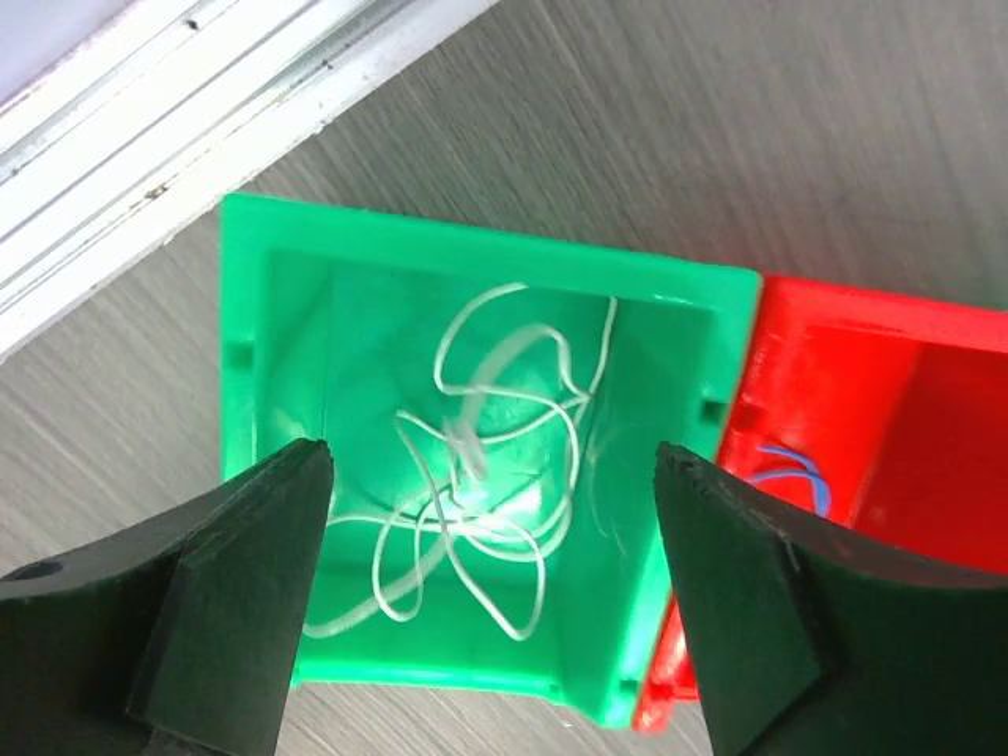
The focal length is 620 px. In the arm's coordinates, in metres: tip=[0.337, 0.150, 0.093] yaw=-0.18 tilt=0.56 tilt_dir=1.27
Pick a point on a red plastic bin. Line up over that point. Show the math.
Red plastic bin: pixel (876, 385)
Going straight down, the gripper lands at: (476, 364)
Gap right in the picture ≈ 0.152 m
Gap up in the picture ≈ -0.011 m
Picture right, in the arm's axes = (cos(yaw), sin(yaw)) = (cos(-0.18), sin(-0.18)) = (0.984, -0.179)
Picture up, in the arm's axes = (-sin(yaw), cos(yaw)) = (0.179, 0.984)
Move = gap right * picture right + gap up * picture up = 0.152 * (0.984, -0.179) + (-0.011) * (0.179, 0.984) = (0.148, -0.038) m
Goal = tip + move = (0.337, 0.150) + (0.148, -0.038) = (0.485, 0.112) m
Length of the move = sqrt(0.148^2 + (-0.038)^2) = 0.153 m
Lined up to begin with (within 0.02 m)? 0.153 >= 0.02, so no
